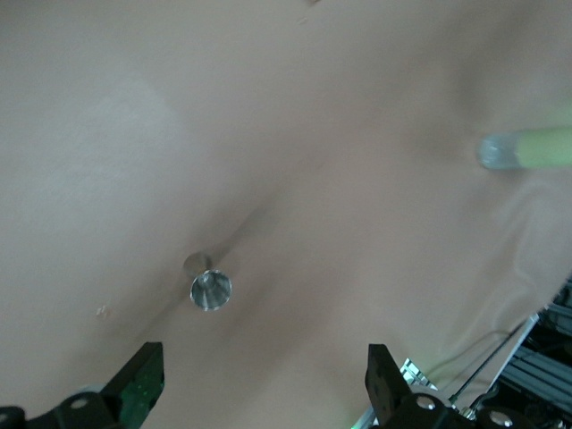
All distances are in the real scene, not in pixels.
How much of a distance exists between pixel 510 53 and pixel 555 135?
246mm

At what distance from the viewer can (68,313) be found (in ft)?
1.476

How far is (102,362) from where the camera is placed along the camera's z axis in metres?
0.472

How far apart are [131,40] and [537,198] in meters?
0.871

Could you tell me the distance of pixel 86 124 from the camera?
436 millimetres

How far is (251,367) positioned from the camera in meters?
0.559

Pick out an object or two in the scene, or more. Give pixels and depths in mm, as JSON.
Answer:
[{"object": "metal jigger", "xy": [210, 288], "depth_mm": 408}, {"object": "green sleeve", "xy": [527, 149], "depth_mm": 615}]

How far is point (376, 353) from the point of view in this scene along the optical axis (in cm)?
14.2

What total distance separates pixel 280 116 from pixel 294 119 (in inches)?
0.95

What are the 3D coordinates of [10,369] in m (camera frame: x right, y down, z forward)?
(-0.350, 0.190, 0.431)

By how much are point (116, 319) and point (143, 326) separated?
0.037m

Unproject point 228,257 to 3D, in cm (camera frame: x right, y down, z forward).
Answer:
(-9.3, 6.0, 52.6)

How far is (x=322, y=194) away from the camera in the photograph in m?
0.576

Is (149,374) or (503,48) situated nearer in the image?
(149,374)

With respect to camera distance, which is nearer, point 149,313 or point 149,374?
point 149,374

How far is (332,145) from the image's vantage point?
22.60 inches

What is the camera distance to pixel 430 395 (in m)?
0.107

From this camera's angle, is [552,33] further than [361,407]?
Yes
